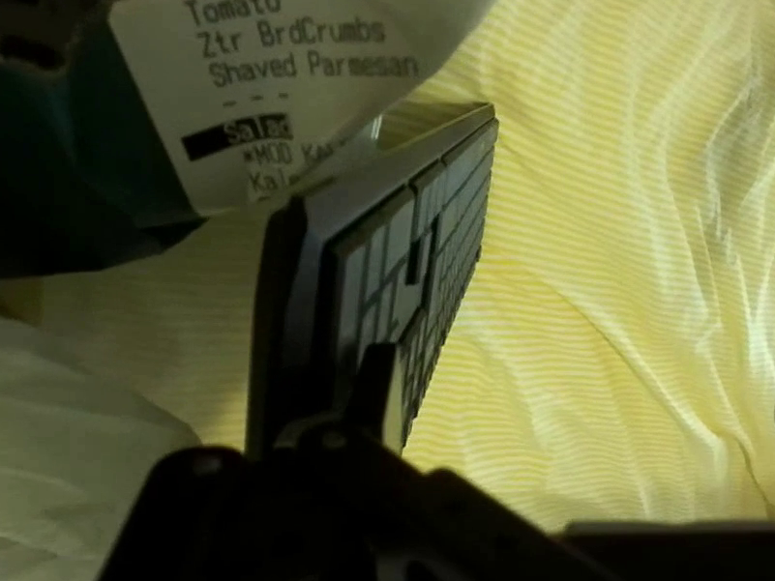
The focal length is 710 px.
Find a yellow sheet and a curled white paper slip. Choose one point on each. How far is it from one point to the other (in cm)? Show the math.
Yellow sheet: pixel (730, 193), depth ≈ 72.5 cm
Curled white paper slip: pixel (304, 21), depth ≈ 13.6 cm
Gap across the image ≈ 30.5 cm
Depth gap = 72.5 - 13.6 = 58.9 cm
Distance = sqrt(gap across the image^2 + depth gap^2) = sqrt(30.5^2 + 58.9^2) = 66.3 cm
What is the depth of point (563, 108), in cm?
55.9
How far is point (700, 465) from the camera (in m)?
0.836
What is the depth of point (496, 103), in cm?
51.9
